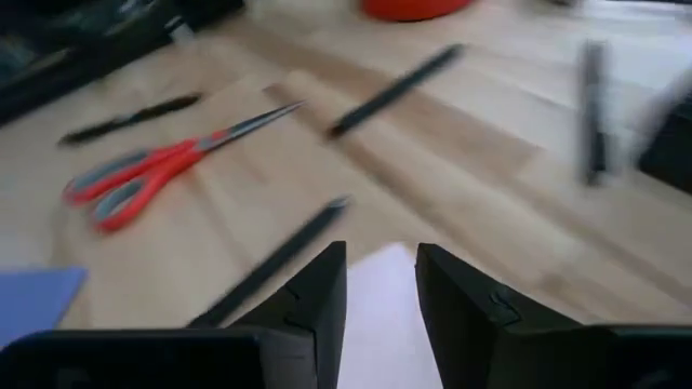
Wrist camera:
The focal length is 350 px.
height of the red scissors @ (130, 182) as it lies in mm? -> 17 mm.
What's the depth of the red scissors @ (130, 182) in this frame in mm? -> 271 mm.
